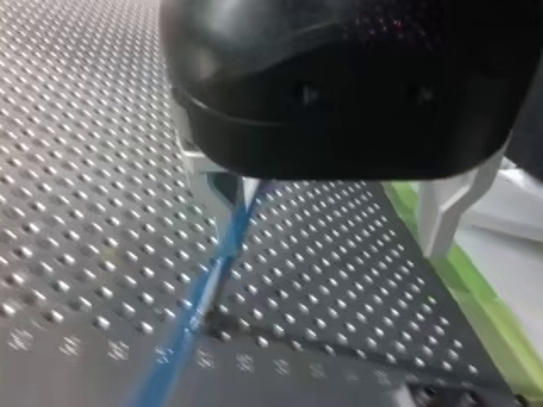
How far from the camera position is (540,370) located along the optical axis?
1.113 feet

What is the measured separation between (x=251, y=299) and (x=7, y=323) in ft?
0.403

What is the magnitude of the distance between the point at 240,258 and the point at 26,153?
0.493ft

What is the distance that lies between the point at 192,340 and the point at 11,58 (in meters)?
0.315

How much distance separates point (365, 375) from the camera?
27.5 cm

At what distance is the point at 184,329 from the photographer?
0.844ft

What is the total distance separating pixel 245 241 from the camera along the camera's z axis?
0.339m

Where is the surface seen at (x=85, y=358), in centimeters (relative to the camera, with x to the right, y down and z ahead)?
(-8.0, 6.7, 22.4)

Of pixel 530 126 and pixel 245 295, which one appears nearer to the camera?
pixel 245 295

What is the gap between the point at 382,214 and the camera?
0.450 m

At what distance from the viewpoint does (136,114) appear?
0.438 metres

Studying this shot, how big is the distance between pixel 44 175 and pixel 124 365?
148 millimetres

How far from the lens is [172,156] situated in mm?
400

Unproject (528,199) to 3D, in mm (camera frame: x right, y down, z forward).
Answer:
(358, -6, 707)

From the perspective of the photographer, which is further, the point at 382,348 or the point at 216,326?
the point at 382,348

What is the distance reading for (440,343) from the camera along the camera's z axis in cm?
32.2

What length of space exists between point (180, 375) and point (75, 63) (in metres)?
0.347

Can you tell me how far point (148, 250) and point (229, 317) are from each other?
0.213ft

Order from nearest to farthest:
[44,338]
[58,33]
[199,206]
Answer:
1. [44,338]
2. [199,206]
3. [58,33]

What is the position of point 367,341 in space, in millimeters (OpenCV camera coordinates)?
(57, 82, 302)

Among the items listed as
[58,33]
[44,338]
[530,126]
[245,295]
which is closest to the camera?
[44,338]

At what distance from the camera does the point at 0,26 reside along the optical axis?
0.486m

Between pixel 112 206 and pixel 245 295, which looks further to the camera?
pixel 112 206
